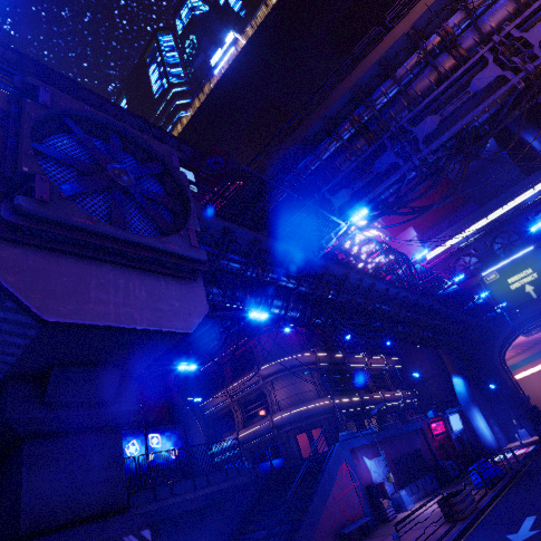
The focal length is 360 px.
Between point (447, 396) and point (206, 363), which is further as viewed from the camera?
point (447, 396)

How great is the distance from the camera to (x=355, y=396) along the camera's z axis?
1393 inches

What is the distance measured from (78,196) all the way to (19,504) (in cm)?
640

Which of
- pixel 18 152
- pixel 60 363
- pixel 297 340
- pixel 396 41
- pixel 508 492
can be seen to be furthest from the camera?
pixel 297 340

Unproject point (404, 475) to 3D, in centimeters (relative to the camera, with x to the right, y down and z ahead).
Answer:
(918, 1410, 2383)

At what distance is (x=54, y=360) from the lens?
784cm

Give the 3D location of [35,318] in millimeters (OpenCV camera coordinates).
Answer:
(-4204, 870, 6398)

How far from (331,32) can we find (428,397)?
205 feet

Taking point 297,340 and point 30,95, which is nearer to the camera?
point 30,95

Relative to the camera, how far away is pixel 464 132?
630 inches

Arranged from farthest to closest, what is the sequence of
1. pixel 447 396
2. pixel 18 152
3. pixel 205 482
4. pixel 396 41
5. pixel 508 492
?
pixel 447 396
pixel 205 482
pixel 508 492
pixel 396 41
pixel 18 152

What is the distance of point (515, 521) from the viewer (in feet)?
42.8

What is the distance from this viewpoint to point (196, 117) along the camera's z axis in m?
81.4

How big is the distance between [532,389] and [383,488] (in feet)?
213

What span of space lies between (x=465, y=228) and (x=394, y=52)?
126 ft

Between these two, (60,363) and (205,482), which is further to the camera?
(205,482)

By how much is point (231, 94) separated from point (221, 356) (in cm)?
5732

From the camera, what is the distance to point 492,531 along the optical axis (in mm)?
12829

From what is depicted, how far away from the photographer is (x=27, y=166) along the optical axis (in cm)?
679

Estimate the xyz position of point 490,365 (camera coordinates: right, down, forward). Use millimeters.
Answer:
(26734, 11604, 42698)

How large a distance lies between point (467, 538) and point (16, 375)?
16.1m

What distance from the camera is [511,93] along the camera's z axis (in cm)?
1494

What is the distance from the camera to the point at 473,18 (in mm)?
15268
